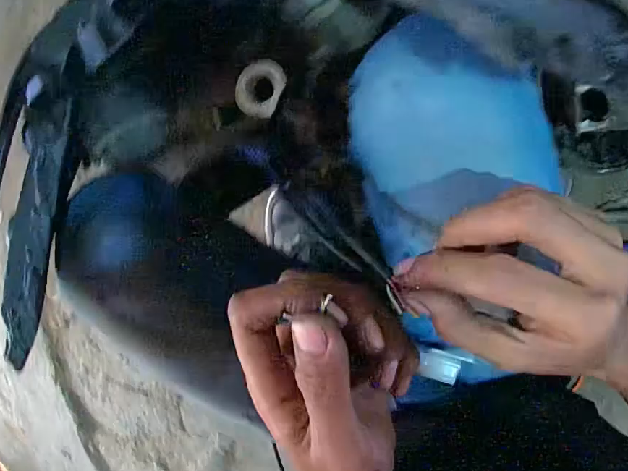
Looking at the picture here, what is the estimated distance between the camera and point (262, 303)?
18.5 cm

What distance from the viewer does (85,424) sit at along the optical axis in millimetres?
950

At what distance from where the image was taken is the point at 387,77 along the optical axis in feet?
0.694

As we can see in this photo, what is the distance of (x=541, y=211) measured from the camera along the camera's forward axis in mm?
162

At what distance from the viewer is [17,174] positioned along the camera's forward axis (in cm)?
22.8

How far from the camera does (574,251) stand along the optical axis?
0.162 metres

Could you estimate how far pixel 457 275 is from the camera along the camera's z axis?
169mm

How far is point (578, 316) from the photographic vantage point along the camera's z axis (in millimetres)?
157
